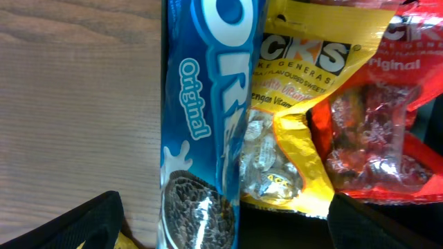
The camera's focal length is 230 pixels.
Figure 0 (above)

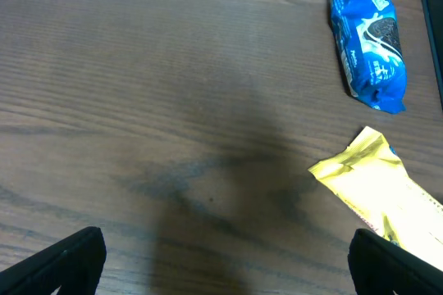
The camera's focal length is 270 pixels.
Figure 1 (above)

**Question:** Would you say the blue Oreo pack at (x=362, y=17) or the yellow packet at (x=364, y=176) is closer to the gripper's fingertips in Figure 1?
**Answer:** yellow packet

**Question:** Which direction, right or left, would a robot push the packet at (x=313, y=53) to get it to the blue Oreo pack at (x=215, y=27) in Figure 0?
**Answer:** left

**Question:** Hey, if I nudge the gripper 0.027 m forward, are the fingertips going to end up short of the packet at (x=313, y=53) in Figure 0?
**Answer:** Yes.

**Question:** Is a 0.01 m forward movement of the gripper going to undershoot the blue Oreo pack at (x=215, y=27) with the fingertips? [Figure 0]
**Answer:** Yes.

